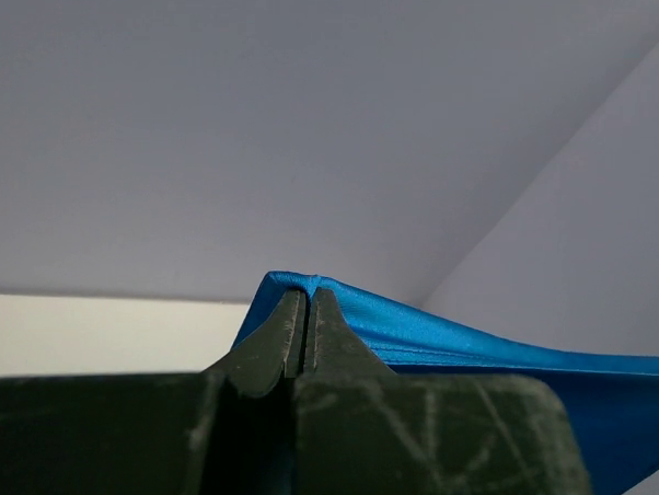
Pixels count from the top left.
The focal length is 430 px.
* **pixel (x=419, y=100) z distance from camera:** 67.2 centimetres
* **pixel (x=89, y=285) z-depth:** 73.8 centimetres
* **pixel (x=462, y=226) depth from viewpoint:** 96.5 centimetres
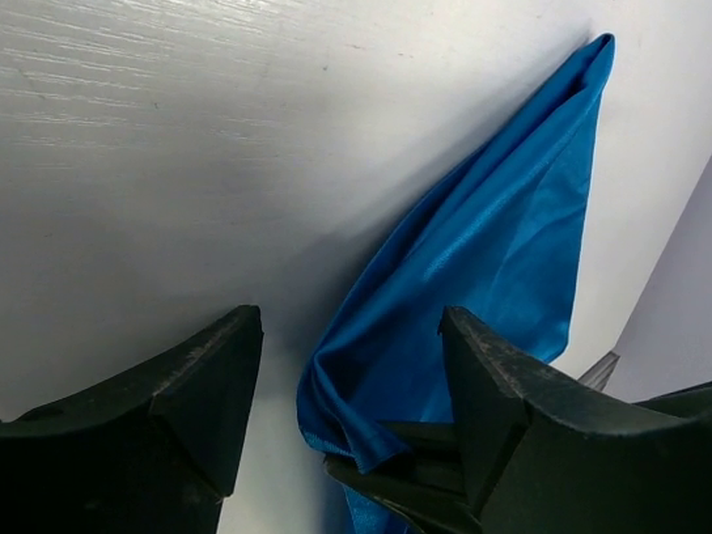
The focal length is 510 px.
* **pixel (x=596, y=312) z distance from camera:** 52.5 centimetres
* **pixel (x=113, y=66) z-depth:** 9.6 centimetres
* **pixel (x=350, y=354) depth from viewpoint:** 17.4 centimetres
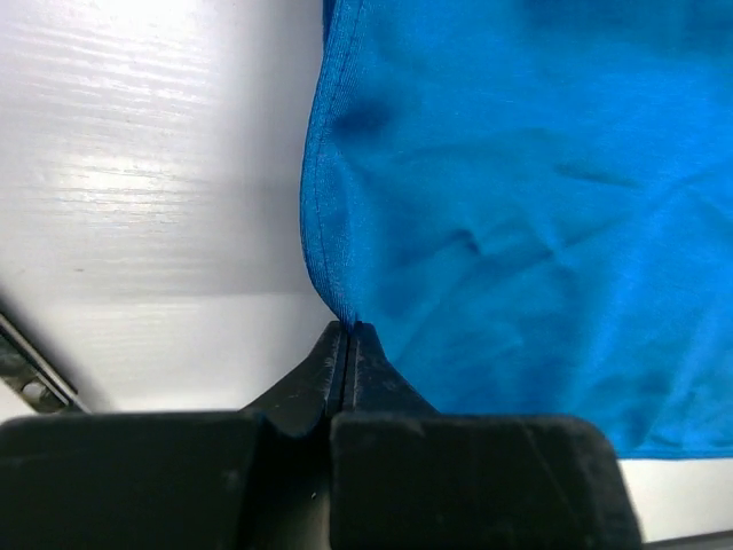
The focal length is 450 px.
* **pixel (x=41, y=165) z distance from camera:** 12.2 centimetres
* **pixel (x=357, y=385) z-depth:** 9.1 centimetres
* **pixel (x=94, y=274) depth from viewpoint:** 14.3 centimetres
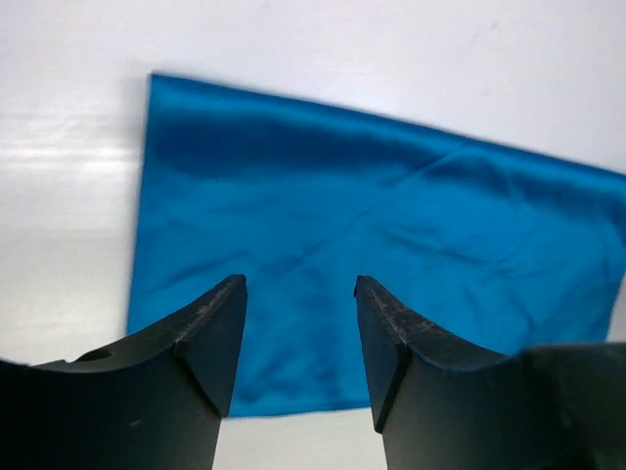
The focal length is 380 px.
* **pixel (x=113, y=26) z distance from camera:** 21.3 centimetres
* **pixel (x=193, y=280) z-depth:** 26.2 centimetres
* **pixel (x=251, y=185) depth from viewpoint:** 26.0 centimetres
